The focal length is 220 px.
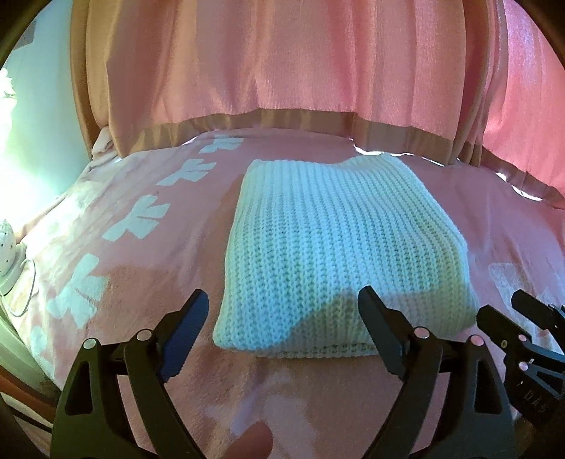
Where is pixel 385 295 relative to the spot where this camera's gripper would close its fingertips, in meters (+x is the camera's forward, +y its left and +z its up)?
(0.005, -0.073, -0.011)

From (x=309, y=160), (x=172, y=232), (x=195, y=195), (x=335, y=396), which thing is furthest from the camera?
(x=309, y=160)

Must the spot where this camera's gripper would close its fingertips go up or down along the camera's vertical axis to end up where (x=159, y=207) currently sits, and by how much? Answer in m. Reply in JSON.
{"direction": "up", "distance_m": 0.071}

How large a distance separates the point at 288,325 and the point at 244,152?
39.9cm

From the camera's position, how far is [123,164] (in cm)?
45.2

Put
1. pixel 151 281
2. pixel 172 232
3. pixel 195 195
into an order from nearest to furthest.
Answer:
1. pixel 151 281
2. pixel 172 232
3. pixel 195 195

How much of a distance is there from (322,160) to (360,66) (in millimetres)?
241

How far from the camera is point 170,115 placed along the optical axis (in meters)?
0.445

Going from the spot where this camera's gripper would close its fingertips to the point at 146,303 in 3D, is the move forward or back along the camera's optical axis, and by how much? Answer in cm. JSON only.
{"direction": "forward", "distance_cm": 5.9}

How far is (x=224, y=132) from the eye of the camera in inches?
20.33

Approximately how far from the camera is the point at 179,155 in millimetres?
459

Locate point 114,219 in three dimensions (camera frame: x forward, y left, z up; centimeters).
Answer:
(29.4, 28.3, 1.7)

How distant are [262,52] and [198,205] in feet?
1.183

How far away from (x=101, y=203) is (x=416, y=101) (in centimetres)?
71.8

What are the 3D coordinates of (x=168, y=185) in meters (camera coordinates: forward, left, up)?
(0.360, 0.205, 0.081)

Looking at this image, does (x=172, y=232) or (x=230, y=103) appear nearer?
(x=172, y=232)

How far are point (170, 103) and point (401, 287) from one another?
22.73 inches

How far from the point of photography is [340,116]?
0.471 m

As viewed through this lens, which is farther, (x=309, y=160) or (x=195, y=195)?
(x=309, y=160)

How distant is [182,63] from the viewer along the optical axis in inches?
13.67

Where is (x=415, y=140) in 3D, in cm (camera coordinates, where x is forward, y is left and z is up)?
(43.1, -33.2, 21.9)

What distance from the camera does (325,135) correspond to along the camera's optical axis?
1.638 ft

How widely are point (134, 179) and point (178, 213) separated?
8.18 inches

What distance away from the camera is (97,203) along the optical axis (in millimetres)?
335

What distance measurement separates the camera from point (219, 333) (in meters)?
0.127

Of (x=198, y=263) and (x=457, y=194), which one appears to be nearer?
(x=198, y=263)

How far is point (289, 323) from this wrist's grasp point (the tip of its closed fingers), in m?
0.027
